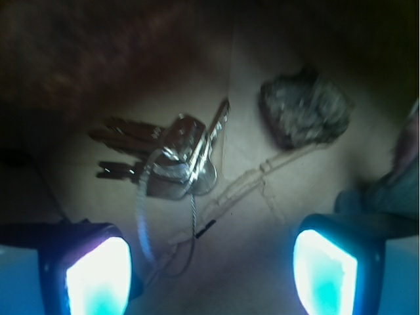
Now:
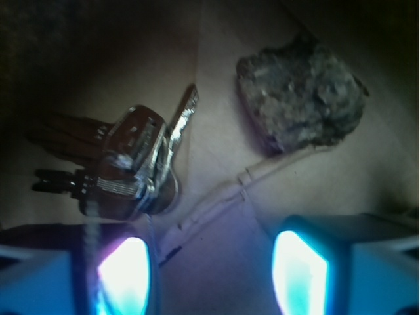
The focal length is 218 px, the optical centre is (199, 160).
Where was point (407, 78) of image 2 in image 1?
[384, 94]
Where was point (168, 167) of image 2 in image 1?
[207, 159]
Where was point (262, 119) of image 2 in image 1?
[282, 123]
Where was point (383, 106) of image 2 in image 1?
[366, 115]
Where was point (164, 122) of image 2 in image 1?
[205, 126]
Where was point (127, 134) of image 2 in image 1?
[178, 135]
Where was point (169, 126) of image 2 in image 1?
[208, 129]
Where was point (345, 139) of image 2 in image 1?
[338, 139]
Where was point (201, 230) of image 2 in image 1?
[232, 207]
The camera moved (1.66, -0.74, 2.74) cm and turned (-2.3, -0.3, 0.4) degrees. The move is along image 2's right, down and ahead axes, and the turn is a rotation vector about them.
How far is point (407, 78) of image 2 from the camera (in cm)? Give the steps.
In image 1: (384, 94)
Lens distortion: too large to triangulate
Depth ≈ 6.9 cm
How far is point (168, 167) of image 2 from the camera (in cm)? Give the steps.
In image 1: (207, 159)
Lens distortion: small
Corrected for the turn = (207, 159) rotated by (2.3, 0.3, -0.4) degrees = (208, 150)
Shift in x = 208 - 168 = 40 px
Pixels from centre = 208 - 199 = 9 px
Depth = (focal length · move right - pixels from centre · move ahead) / shift = (218 · 1.66 - 9 · 2.74) / 40 = (361.88 - 24.66) / 40 = 337.22 / 40 = 8.4 cm
